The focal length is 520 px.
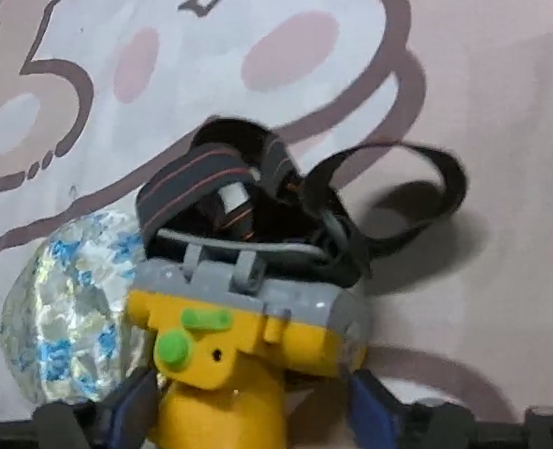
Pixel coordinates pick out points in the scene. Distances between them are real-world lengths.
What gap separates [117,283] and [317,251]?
94 mm

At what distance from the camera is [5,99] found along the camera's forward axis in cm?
34.3

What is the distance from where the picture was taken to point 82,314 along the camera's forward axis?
18.9cm

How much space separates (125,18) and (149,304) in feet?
0.762

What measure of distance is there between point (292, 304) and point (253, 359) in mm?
18

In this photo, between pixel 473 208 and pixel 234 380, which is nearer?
pixel 234 380

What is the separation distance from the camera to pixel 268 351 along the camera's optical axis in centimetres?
12.9

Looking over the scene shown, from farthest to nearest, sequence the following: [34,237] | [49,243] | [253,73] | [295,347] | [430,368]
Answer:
[34,237] → [253,73] → [49,243] → [430,368] → [295,347]

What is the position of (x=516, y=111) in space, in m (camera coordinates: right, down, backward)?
(0.091, -0.043, -0.179)

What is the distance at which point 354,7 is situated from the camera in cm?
22.8

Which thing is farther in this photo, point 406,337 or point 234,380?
point 406,337

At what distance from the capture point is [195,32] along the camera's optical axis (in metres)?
0.267

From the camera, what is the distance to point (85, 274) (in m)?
0.196

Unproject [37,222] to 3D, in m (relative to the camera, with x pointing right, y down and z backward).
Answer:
(-0.134, -0.002, -0.272)

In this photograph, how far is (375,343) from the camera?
173 millimetres

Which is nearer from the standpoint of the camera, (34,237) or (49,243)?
(49,243)

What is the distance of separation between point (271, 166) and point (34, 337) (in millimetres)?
117

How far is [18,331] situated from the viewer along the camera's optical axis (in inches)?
7.79

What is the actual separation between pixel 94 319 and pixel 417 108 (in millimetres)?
148

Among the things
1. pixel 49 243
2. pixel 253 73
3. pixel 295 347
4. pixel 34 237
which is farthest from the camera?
pixel 34 237

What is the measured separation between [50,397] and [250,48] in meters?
0.181

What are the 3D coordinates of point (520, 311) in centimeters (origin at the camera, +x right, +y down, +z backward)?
(8.0, 2.8, -15.7)

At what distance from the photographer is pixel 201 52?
259mm
